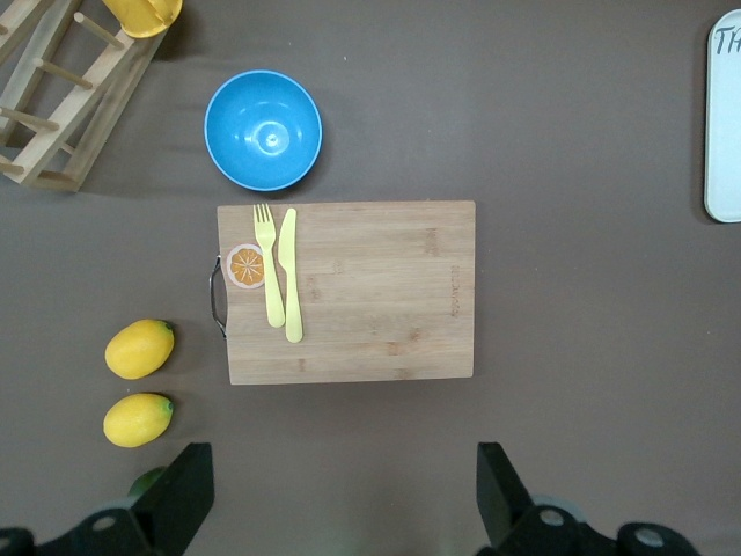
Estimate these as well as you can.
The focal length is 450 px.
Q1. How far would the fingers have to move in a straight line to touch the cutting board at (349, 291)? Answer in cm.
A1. About 42.3 centimetres

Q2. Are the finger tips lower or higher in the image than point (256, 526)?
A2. Higher

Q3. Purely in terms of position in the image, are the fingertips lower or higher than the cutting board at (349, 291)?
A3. Lower

